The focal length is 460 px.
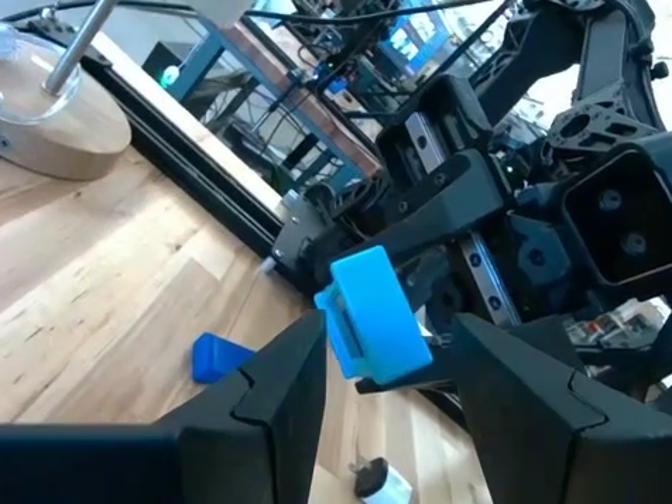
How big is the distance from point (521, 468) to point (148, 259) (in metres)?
0.363

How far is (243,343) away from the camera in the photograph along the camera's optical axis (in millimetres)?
394

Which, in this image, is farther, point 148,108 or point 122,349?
point 148,108

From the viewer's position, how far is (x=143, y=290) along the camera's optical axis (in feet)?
1.158

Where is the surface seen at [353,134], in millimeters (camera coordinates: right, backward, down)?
(52, -1355, -345)

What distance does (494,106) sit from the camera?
17.23 inches

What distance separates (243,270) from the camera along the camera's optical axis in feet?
1.557

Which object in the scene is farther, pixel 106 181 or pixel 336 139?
pixel 336 139

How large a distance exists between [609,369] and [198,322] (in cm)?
49.9

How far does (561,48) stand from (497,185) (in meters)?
0.316

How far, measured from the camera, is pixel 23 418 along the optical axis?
9.07 inches

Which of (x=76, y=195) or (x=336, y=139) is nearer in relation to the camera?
(x=76, y=195)

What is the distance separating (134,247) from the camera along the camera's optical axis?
14.88 inches

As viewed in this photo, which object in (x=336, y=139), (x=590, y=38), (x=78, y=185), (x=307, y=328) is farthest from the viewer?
(x=336, y=139)

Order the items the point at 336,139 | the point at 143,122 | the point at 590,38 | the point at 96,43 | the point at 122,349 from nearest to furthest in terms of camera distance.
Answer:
the point at 122,349
the point at 590,38
the point at 143,122
the point at 96,43
the point at 336,139

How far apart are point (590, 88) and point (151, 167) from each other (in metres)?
0.409

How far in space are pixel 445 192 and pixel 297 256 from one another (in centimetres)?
36.0

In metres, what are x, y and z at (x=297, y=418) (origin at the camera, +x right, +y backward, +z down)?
(-0.006, -0.073, 0.027)

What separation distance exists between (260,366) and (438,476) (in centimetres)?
46.7

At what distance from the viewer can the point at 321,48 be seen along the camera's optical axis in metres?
1.431

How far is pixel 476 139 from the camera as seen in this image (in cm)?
19.9

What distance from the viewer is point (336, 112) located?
4.597 ft

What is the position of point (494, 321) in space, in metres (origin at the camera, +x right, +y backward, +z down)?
(0.069, -0.196, 0.030)
